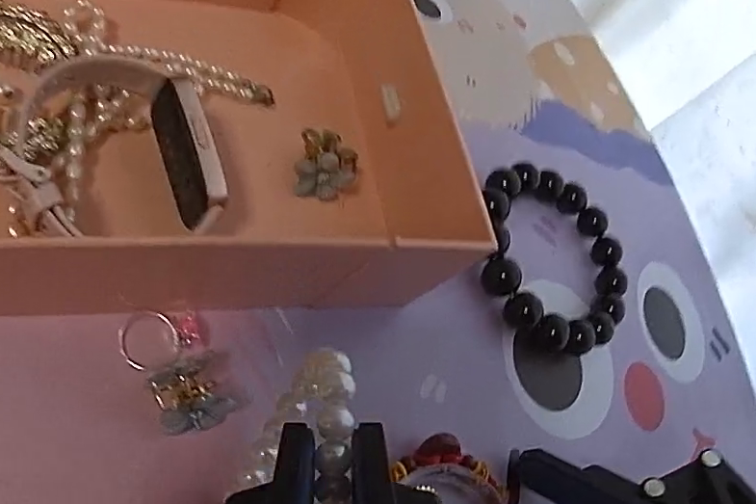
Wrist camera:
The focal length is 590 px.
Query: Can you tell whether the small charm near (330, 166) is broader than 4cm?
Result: No.
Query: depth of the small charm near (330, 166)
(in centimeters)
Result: Around 19.5cm.
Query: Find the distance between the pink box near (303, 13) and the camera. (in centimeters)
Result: Around 22.9cm.
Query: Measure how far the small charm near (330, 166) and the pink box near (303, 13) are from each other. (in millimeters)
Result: Around 81mm.
